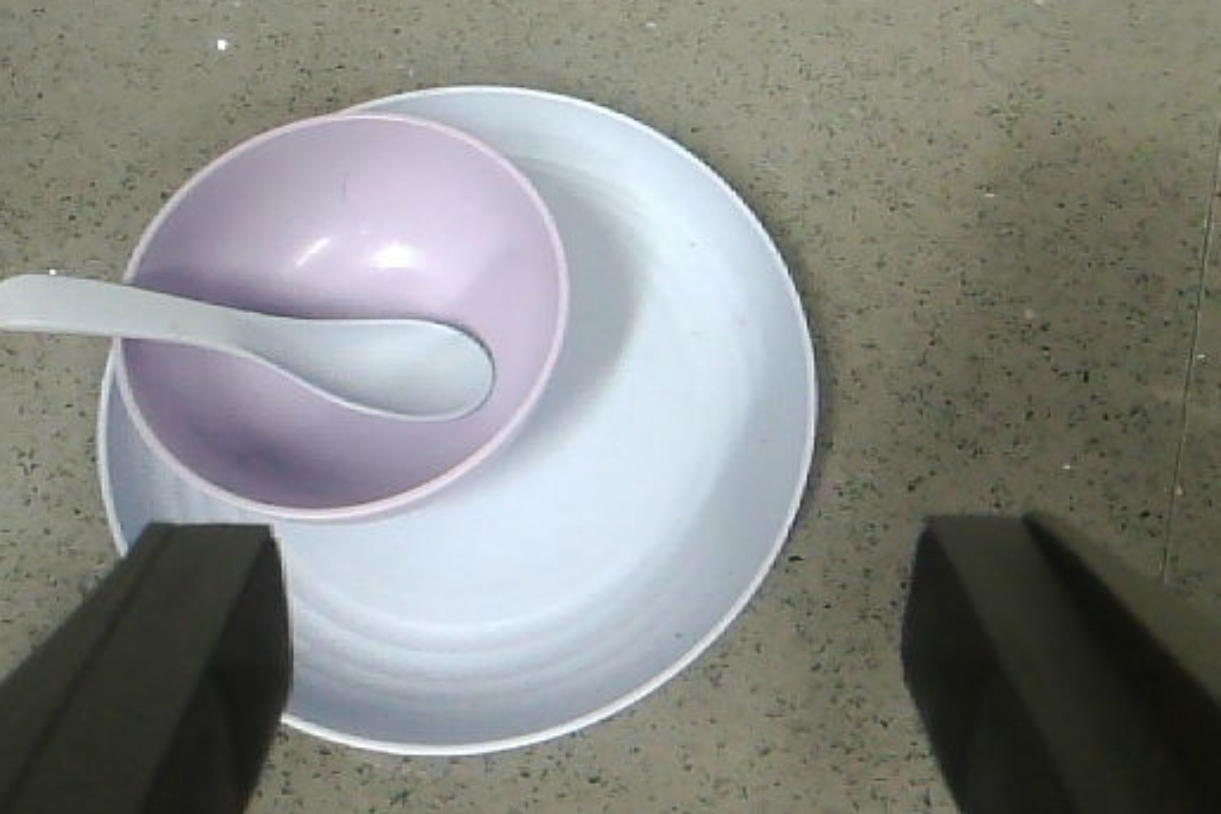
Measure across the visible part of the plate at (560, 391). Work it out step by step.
Physical size ≈ 21.4 cm
Edges: (493, 748), (613, 113)
Size in pixels = √((613 − 493)² + (748 − 113)²) = 646 px
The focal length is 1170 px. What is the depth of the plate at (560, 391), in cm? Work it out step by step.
Distance = focal length × physical size ÷ size in pixels = 1170 × 21.4 ÷ 646 = 38.8 cm
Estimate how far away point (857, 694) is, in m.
0.354
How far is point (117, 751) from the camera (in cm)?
7.8
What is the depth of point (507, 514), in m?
0.374
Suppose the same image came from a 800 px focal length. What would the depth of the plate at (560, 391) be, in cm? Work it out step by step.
Distance = focal length × physical size ÷ size in pixels = 800 × 21.4 ÷ 646 = 26.5 cm
